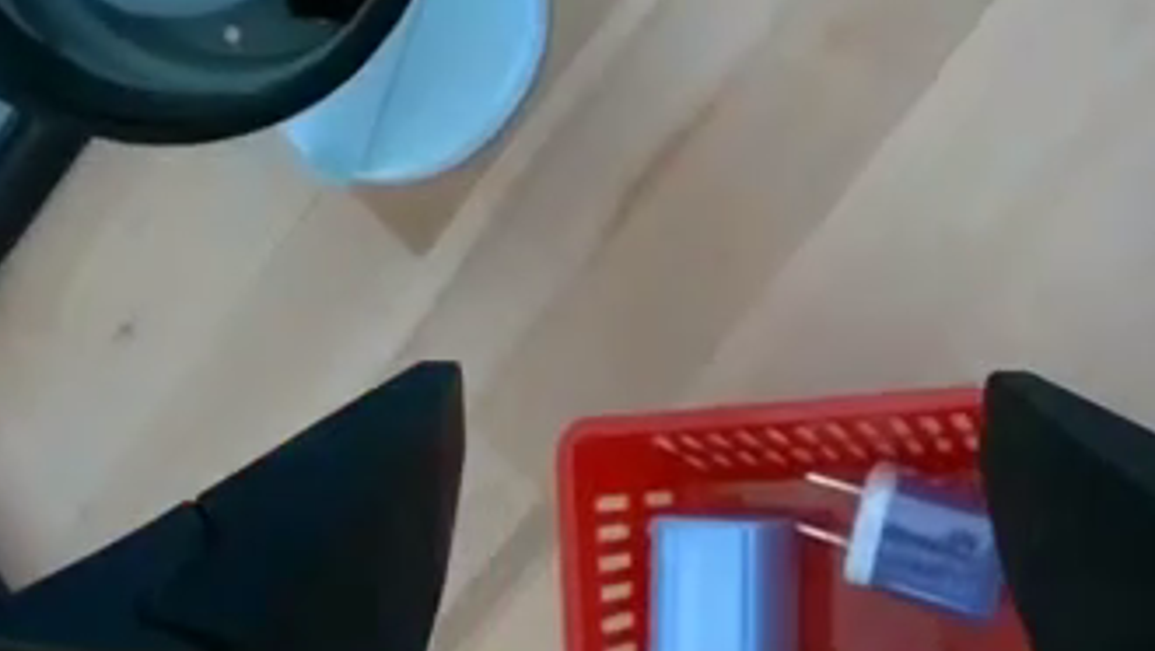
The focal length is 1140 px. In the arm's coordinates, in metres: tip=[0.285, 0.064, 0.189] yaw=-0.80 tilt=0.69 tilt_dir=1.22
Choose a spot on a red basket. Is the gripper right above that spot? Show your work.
Red basket: at (722, 456)
Spot straight below the gripper: (904, 474)
Offset right in the picture ≈ -0.044 m
Offset up in the picture ≈ 0.006 m
Picture right, in the arm's axes = (cos(yaw), sin(yaw)) = (cos(-0.80), sin(-0.80)) = (0.697, -0.717)
Picture up, in the arm's axes = (-sin(yaw), cos(yaw)) = (0.717, 0.697)
Move = offset right × picture right + offset up × picture up = -0.044 × (0.697, -0.717) + 0.006 × (0.717, 0.697) = (-0.026, 0.036) m
Target = tip + move = (0.285, 0.064) + (-0.026, 0.036) = (0.259, 0.100) m
Distance to move = √((-0.026)² + 0.036²) = 0.044 m
Lined up (within 0.02 m)? 0.044 ≥ 0.02, so no
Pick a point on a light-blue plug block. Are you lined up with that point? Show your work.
Light-blue plug block: at (722, 558)
Spot straight below the gripper: (904, 474)
Offset right in the picture ≈ -0.039 m
Offset up in the picture ≈ -0.018 m
Picture right, in the arm's axes = (cos(yaw), sin(yaw)) = (cos(-0.80), sin(-0.80)) = (0.697, -0.717)
Picture up, in the arm's axes = (-sin(yaw), cos(yaw)) = (0.717, 0.697)
Move = offset right × picture right + offset up × picture up = -0.039 × (0.697, -0.717) + (-0.018) × (0.717, 0.697) = (-0.040, 0.015) m
Target = tip + move = (0.285, 0.064) + (-0.040, 0.015) = (0.245, 0.079) m
Distance to move = √((-0.040)² + 0.015²) = 0.043 m
Lined up (within 0.02 m)? 0.043 ≥ 0.02, so no
